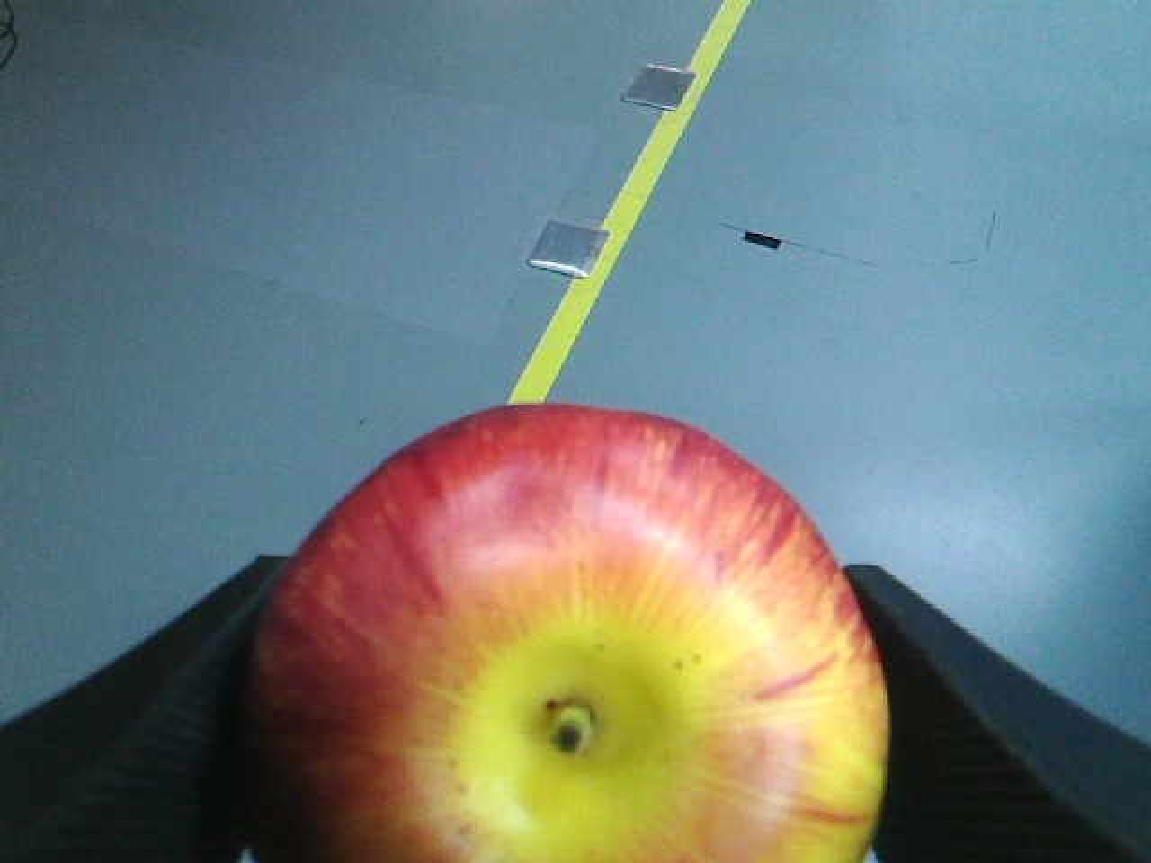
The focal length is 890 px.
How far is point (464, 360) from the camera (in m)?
1.47
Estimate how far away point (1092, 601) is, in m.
1.14
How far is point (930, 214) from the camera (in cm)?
150.5
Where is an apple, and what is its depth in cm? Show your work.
Position in the image: (569, 639)
Opposite edges: (256, 633), (869, 633)
Apparent span = 869 - 256 = 613 px
Actual span ≈ 6.7 cm
Distance from the camera = focal length * actual span / apparent span = 890 * 6.7 / 613 = 9.7 cm
